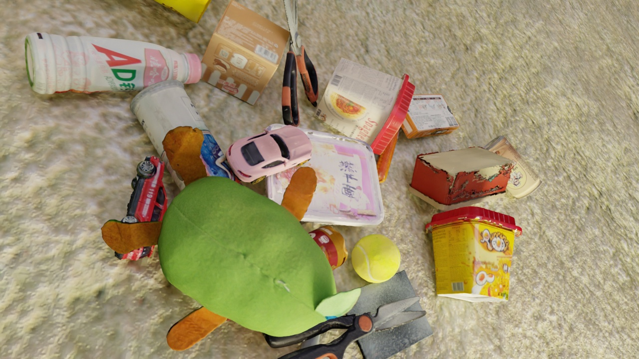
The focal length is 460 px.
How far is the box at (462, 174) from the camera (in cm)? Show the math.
Opposite edges: (409, 184), (512, 170)
True size ≈ 17.0 cm
Apparent size = sqrt((512 - 409)^2 + (184 - 170)^2) = 104 px
Depth = focal length * true size / apparent size = 460 * 17.0 / 104 = 75.2 cm
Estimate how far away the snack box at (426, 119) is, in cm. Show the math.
Opposite edges: (401, 126), (458, 126)
True size ≈ 10.4 cm
Apparent size = 458 - 401 = 57 px
Depth = focal length * true size / apparent size = 460 * 10.4 / 57 = 83.9 cm
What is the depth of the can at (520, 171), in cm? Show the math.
Opposite edges: (489, 142), (529, 194)
True size ≈ 12.4 cm
Apparent size = sqrt((529 - 489)^2 + (194 - 142)^2) = 66 px
Depth = focal length * true size / apparent size = 460 * 12.4 / 66 = 86.4 cm
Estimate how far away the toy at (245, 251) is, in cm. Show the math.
Opposite edges: (101, 235), (311, 143)
True size ≈ 23.1 cm
Apparent size = sqrt((311 - 101)^2 + (235 - 143)^2) = 229 px
Depth = focal length * true size / apparent size = 460 * 23.1 / 229 = 46.4 cm
